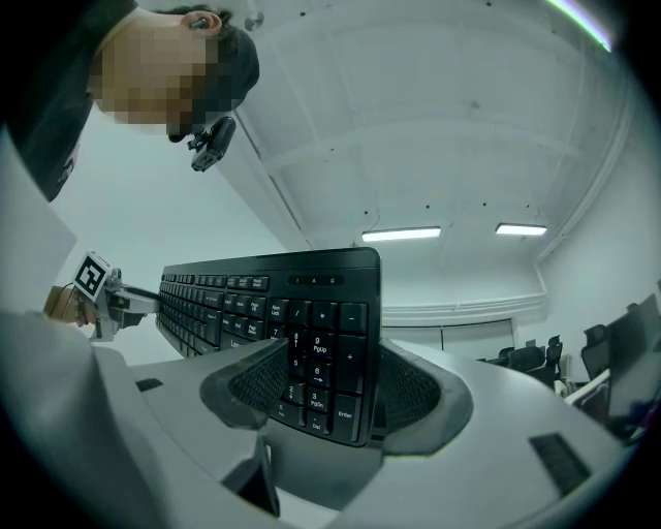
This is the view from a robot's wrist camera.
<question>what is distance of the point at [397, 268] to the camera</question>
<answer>3.34 m.</answer>
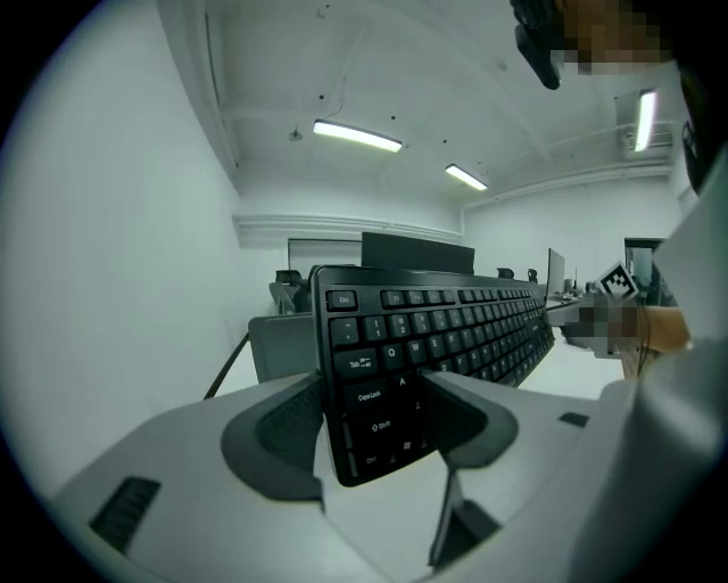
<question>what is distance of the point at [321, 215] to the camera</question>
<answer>2.67 m.</answer>
